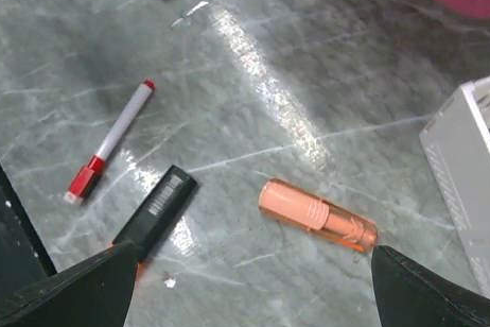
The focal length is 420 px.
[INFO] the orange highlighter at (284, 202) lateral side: right
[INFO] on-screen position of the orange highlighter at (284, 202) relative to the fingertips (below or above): above
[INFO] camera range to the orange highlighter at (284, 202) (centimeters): 29.0
